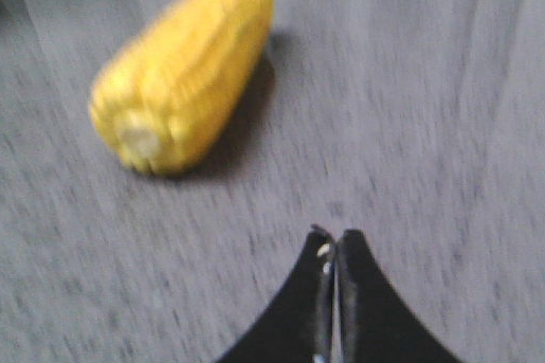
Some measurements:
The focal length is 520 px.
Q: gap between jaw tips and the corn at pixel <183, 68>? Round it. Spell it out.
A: twelve centimetres
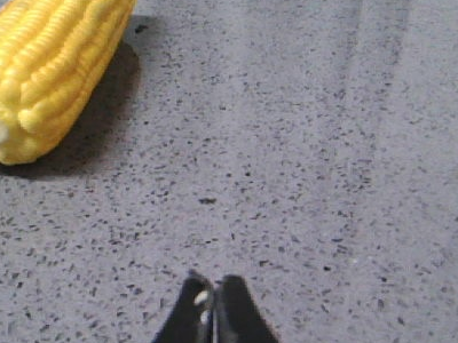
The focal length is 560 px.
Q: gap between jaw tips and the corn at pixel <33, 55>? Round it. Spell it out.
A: thirteen centimetres
